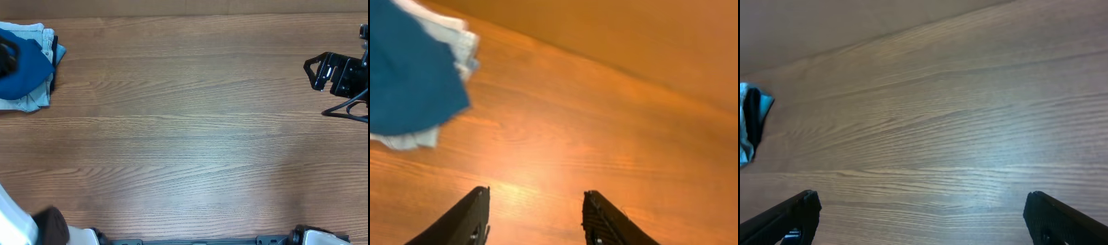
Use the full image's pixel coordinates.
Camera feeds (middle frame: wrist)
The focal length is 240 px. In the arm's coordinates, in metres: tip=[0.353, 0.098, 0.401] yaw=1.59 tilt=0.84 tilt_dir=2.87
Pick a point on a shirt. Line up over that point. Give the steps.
Shirt: pixel (377, 70)
Going straight down, the gripper lands at: (472, 198)
Gap right in the picture ≈ -0.157 m
Gap up in the picture ≈ 0.169 m
Picture right, in the arm's axes = (cos(yaw), sin(yaw)) = (cos(1.59), sin(1.59)) = (-0.019, 1.000)
Picture up, in the arm's axes = (-sin(yaw), cos(yaw)) = (-1.000, -0.019)
Move = gap right × picture right + gap up × picture up = -0.157 × (-0.019, 1.000) + 0.169 × (-1.000, -0.019) = (-0.166, -0.160) m
New position = tip + move = (0.353, 0.098) + (-0.166, -0.160) = (0.187, -0.062) m
Distance to move = √((-0.166)² + (-0.160)²) = 0.231 m
Already lined up (within 0.02 m)? 0.231 ≥ 0.02, so no
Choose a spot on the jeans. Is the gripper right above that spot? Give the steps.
Jeans: pixel (450, 37)
Going straight down, the gripper lands at: (472, 198)
Gap right in the picture ≈ -0.075 m
Gap up in the picture ≈ 0.282 m
Picture right, in the arm's axes = (cos(yaw), sin(yaw)) = (cos(1.59), sin(1.59)) = (-0.019, 1.000)
Picture up, in the arm's axes = (-sin(yaw), cos(yaw)) = (-1.000, -0.019)
Move = gap right × picture right + gap up × picture up = -0.075 × (-0.019, 1.000) + 0.282 × (-1.000, -0.019) = (-0.281, -0.080) m
New position = tip + move = (0.353, 0.098) + (-0.281, -0.080) = (0.072, 0.018) m
Distance to move = √((-0.281)² + (-0.080)²) = 0.292 m
Lined up (within 0.02 m)? 0.292 ≥ 0.02, so no
